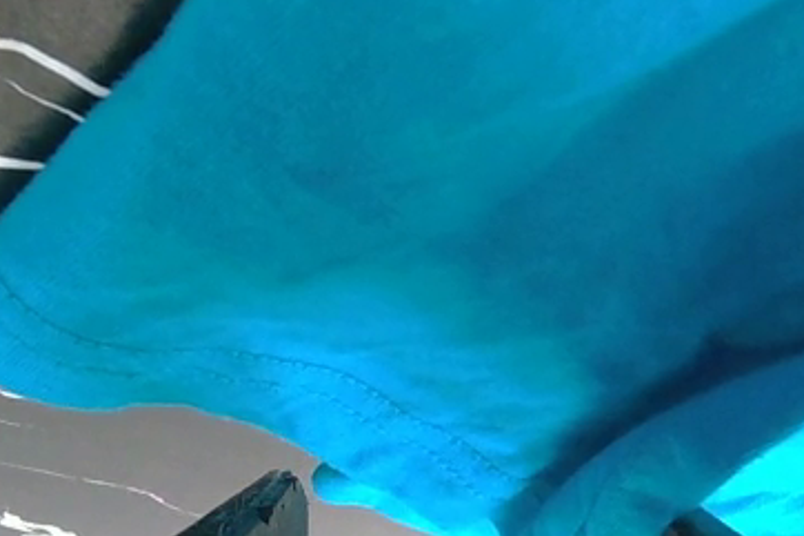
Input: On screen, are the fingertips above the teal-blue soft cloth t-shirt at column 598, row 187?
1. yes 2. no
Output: 2.
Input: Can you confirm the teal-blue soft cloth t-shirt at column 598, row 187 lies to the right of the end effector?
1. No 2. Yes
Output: 2.
